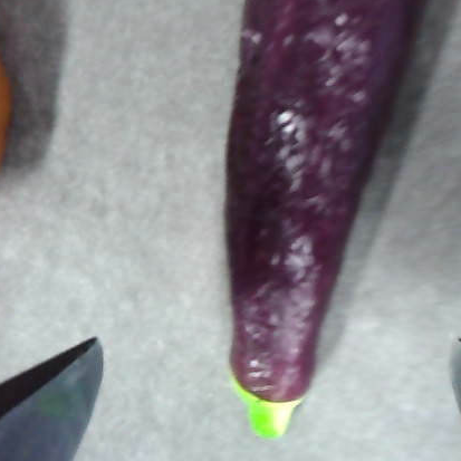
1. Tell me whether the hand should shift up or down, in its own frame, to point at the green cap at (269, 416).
down
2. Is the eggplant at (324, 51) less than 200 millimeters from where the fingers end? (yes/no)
yes
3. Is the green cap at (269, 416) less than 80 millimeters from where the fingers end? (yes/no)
yes
